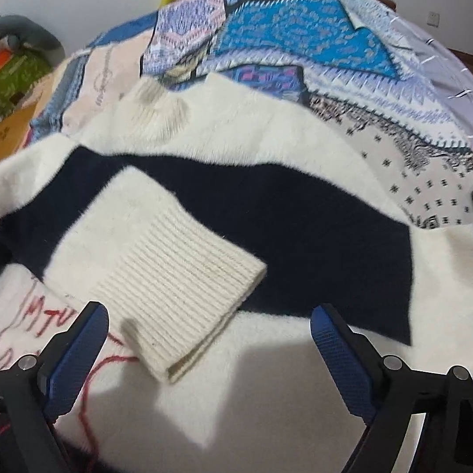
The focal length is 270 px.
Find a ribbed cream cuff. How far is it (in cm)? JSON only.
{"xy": [177, 285], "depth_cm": 14.3}
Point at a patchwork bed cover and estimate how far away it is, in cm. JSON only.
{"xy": [383, 73], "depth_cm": 25.1}
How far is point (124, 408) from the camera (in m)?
0.108
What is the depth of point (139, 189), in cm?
16.9
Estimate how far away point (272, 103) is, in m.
0.182
